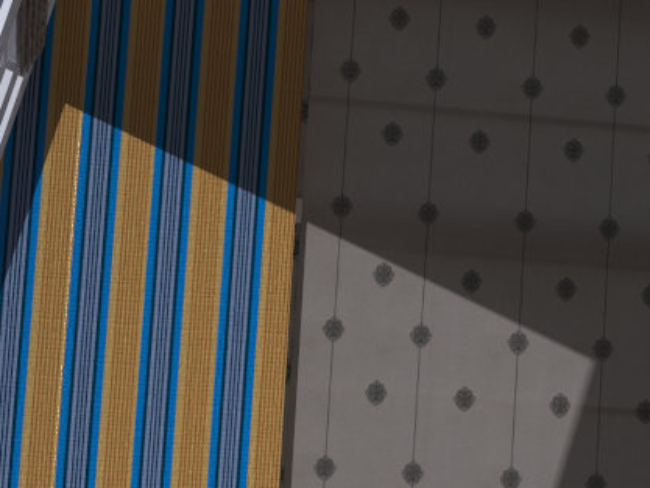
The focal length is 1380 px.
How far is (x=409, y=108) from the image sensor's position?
491cm

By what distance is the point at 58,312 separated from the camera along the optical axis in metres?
4.55

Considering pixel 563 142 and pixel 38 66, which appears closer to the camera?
pixel 38 66

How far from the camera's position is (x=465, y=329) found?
4.89m

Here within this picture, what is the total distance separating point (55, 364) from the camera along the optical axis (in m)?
4.54

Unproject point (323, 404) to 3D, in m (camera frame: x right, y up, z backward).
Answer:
(-0.01, -0.55, -4.76)

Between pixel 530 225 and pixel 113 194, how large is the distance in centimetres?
148

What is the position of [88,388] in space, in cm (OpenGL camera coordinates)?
(-79, -48, -455)

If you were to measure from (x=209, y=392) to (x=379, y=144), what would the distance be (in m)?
1.05

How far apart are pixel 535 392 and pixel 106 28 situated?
195cm

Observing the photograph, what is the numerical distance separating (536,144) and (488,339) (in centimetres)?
71

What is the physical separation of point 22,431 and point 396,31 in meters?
1.89

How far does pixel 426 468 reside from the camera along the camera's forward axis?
15.8 feet

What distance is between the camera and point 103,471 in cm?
455

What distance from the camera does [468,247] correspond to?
4916 mm

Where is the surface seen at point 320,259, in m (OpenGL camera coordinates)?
(-0.02, -0.05, -4.80)

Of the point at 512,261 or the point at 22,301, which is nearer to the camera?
the point at 22,301

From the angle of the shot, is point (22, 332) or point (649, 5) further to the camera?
point (649, 5)

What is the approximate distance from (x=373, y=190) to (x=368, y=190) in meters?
0.02

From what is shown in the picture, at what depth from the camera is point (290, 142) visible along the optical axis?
477cm

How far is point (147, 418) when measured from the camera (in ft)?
15.1
